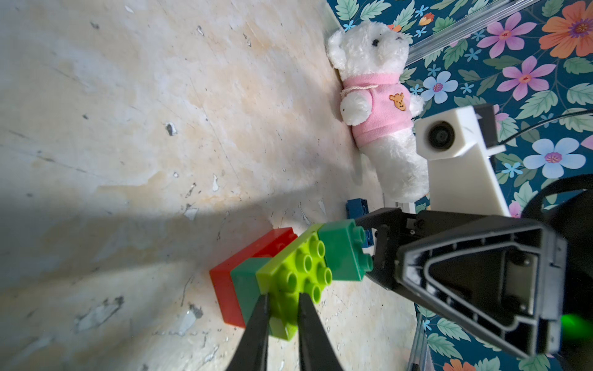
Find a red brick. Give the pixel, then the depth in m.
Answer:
[225, 280], 0.106 m

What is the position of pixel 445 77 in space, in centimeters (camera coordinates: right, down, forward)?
(46.1, -29.6, 59.5)

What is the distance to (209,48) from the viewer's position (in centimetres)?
14.3

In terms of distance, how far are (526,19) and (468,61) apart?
4.65 inches

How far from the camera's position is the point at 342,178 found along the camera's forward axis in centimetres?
29.0

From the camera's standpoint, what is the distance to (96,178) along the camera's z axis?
0.276ft

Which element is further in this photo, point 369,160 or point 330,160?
point 369,160

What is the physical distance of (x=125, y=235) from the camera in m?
0.088

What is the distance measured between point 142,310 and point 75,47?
10.7 centimetres

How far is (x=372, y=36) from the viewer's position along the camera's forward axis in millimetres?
345

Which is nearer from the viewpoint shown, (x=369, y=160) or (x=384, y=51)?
(x=384, y=51)

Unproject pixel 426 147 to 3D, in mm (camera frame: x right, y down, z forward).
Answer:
(110, -29, 161)

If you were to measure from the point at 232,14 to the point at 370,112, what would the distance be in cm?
23.9

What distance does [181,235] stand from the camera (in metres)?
0.106

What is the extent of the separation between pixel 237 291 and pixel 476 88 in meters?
0.763

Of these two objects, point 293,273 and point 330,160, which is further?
point 330,160

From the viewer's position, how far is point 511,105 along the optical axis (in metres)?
0.518

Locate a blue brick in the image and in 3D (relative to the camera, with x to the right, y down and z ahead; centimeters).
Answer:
(356, 207), at (9.4, 2.7, 27.6)

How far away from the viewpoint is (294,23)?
25.8 cm
